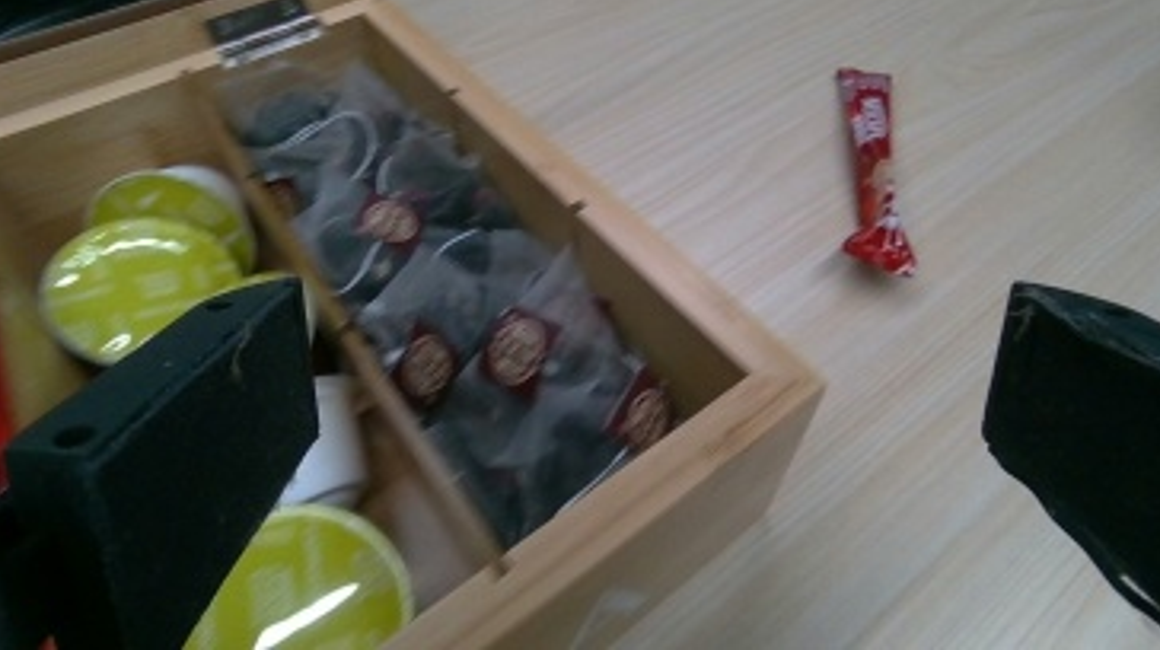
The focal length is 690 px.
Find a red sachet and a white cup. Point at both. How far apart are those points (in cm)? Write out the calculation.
Red sachet: pixel (881, 243), depth ≈ 25.7 cm
White cup: pixel (329, 473), depth ≈ 17.5 cm
Difference in the image plane ≈ 18.6 cm
Depth difference = 25.7 − 17.5 = 8.2 cm
Distance = √(difference in the image plane² + depth difference²) = √(18.6² + 8.2²) = 20.3 cm
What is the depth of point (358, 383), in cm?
19.1
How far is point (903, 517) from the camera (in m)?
0.205
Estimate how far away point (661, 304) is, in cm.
17.5
